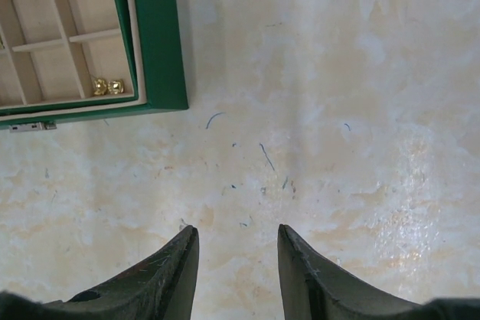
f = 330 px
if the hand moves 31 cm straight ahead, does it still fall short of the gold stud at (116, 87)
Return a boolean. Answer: False
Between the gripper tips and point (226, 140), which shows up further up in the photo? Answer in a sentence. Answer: In the photo, point (226, 140) appears further up.
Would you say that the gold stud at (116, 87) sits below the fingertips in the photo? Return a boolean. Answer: False.
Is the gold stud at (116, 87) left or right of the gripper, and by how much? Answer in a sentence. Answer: Taken left-right from the claw, the gold stud at (116, 87) is located 9.1 cm to the left.
